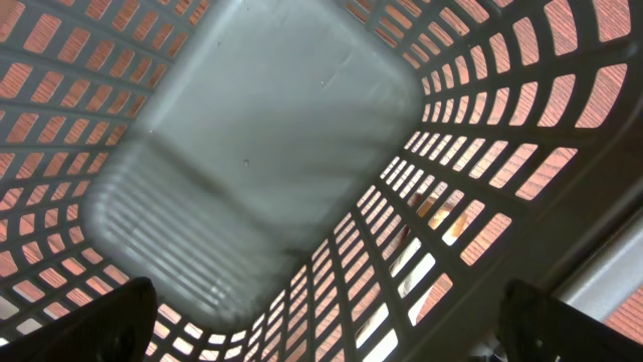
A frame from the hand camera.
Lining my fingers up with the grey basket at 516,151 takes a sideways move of 0.099 metres to the right.
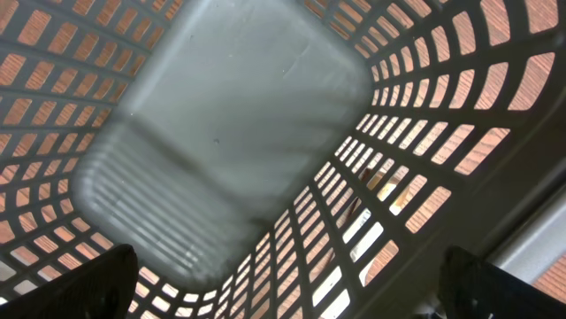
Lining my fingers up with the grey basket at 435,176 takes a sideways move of 0.082 metres to the right.
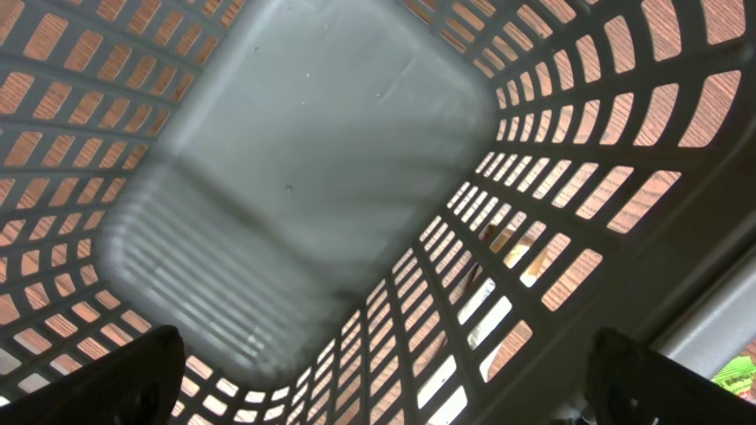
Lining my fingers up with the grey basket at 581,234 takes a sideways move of 0.082 metres to the right.
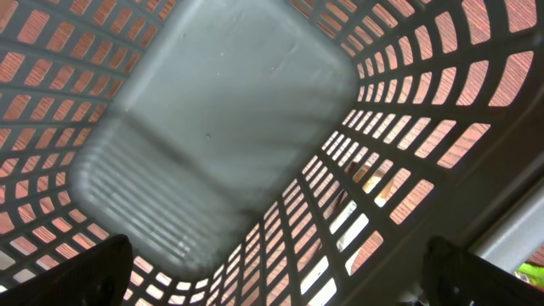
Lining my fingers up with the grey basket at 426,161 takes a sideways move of 0.085 metres to the right.
